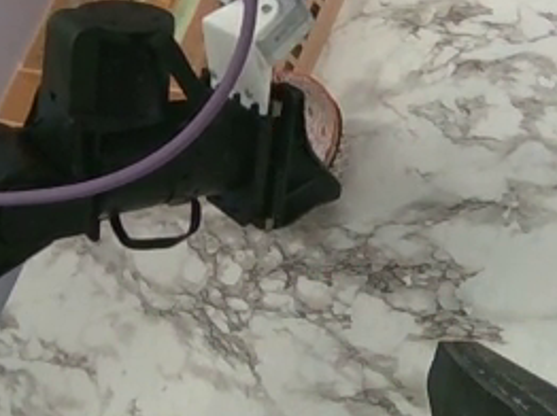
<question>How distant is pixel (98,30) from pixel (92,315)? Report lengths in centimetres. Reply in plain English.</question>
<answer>The Euclidean distance from pixel (92,315) to pixel (98,30) measures 43.8 cm.</answer>
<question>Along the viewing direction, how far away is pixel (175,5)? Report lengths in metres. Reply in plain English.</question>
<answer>The z-distance from the camera to pixel (175,5) is 0.837 m.</answer>
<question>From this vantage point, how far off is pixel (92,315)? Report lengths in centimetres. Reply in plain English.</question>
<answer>The distance between the lens and pixel (92,315) is 82.1 cm.</answer>
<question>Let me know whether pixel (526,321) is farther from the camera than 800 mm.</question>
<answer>no</answer>
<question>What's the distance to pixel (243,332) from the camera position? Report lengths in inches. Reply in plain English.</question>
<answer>The estimated depth of pixel (243,332) from the camera is 27.8 in.</answer>
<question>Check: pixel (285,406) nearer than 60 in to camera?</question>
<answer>yes</answer>
